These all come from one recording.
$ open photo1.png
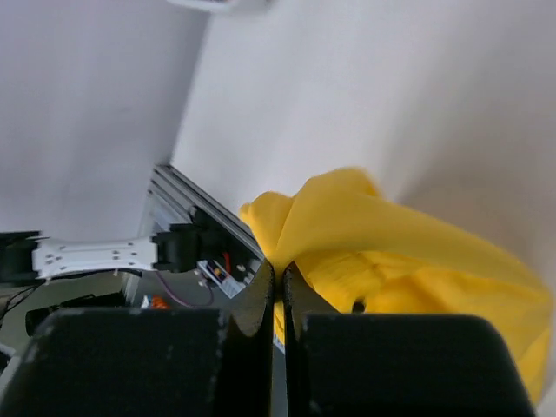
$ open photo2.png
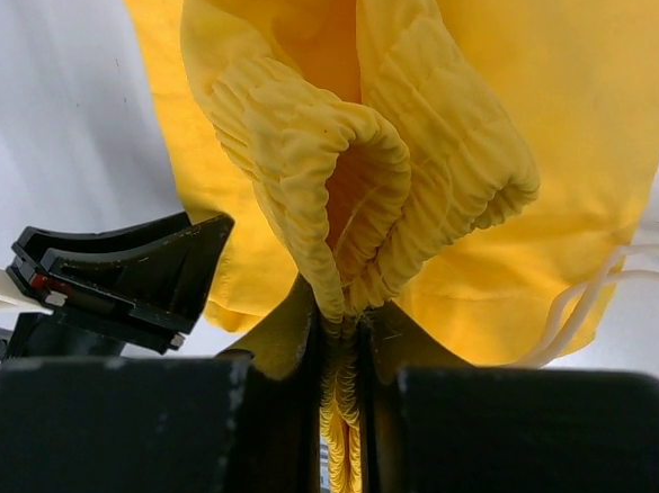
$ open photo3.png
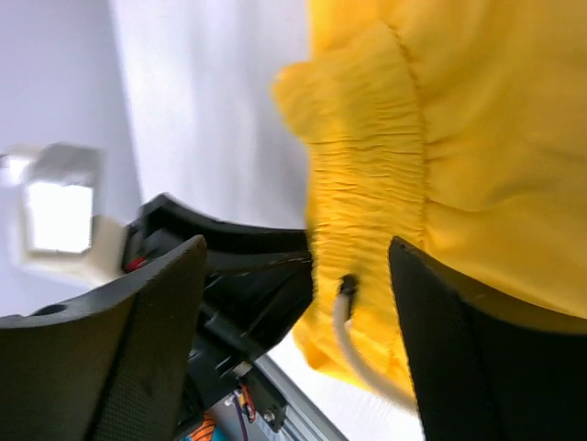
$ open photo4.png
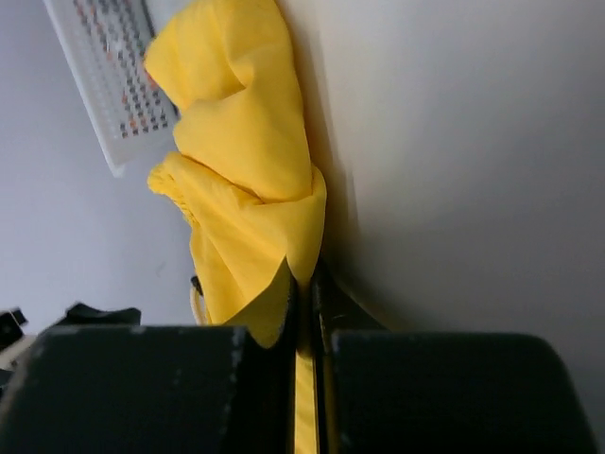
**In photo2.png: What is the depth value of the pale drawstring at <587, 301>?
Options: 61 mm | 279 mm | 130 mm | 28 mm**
279 mm

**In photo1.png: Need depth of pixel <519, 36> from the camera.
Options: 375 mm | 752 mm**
375 mm

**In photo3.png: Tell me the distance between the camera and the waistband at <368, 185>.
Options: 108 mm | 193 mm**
193 mm

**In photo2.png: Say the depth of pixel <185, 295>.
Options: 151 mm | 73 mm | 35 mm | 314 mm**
314 mm

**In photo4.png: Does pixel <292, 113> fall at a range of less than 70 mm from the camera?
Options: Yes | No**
No

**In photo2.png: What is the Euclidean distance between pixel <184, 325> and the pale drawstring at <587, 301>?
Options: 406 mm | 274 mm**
274 mm

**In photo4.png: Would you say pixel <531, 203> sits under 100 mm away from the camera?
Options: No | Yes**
Yes

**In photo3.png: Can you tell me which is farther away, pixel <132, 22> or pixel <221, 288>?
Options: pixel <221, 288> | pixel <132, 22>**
pixel <132, 22>

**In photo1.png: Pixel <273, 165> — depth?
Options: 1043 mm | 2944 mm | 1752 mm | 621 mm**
621 mm

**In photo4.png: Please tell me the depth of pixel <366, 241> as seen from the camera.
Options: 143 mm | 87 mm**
143 mm

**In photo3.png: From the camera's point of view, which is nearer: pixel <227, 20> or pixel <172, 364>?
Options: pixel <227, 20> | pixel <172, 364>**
pixel <172, 364>

